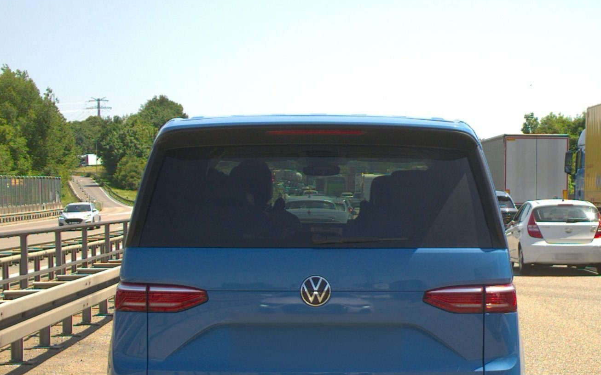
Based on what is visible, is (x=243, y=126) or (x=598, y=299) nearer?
(x=243, y=126)

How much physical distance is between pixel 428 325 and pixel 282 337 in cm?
62

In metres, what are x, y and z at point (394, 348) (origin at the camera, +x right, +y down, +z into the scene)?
(0.40, 0.69, 6.76)

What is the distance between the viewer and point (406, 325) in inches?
264

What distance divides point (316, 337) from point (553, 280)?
22351 mm

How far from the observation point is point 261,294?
22.0ft

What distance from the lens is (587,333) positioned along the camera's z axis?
1734 centimetres

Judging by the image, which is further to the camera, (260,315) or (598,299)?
(598,299)

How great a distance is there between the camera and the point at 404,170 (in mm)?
6795

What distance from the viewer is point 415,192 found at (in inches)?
269

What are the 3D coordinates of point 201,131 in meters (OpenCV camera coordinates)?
(-0.43, -0.24, 6.83)

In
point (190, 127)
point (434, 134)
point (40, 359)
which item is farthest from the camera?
point (40, 359)

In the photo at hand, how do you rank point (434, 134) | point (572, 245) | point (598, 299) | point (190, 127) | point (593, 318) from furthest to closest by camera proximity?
point (572, 245) → point (598, 299) → point (593, 318) → point (190, 127) → point (434, 134)

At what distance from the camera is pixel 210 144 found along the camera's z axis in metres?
6.84

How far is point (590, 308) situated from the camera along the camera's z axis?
2126 centimetres

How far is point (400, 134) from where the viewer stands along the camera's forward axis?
263 inches

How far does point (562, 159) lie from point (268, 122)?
184 feet

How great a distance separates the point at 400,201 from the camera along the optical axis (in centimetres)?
675

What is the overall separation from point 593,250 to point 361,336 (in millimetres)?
23975

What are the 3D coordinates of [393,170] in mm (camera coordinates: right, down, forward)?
(401, -73, 6773)

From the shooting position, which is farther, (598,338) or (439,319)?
(598,338)

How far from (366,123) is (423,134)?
0.73m

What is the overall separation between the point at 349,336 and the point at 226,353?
0.53 metres
